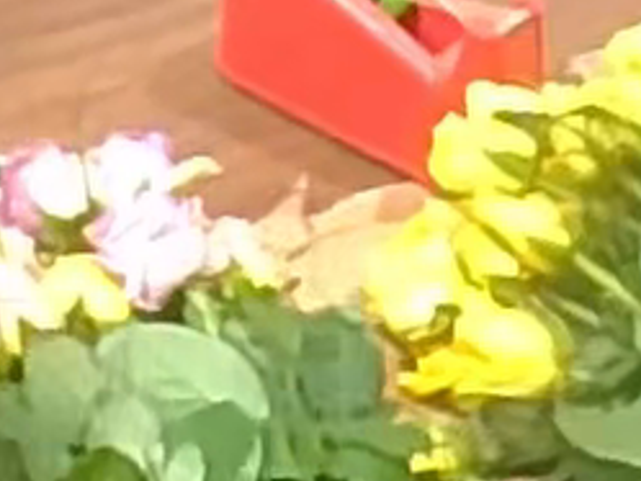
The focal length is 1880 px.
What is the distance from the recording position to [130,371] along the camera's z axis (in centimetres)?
76.1

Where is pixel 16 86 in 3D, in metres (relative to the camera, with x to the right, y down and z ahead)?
(-0.173, -0.088, 1.079)

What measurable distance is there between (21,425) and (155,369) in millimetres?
61

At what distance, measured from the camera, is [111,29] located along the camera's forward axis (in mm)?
1119

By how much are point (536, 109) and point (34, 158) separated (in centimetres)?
24.1

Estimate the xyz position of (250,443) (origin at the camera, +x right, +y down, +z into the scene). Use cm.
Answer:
(-2.8, 8.1, 75.6)

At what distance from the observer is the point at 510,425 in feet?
2.83

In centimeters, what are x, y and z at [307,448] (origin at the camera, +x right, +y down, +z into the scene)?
(-0.5, 8.3, 75.5)

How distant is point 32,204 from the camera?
2.934 ft

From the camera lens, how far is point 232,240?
885mm

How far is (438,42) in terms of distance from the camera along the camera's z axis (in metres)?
1.03

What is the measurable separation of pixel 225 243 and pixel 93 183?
7.2 cm

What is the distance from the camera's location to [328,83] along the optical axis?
3.377 ft

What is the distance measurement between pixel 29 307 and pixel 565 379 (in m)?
0.23

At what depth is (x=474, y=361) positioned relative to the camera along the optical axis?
0.82 metres

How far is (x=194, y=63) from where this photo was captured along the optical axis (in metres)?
1.10
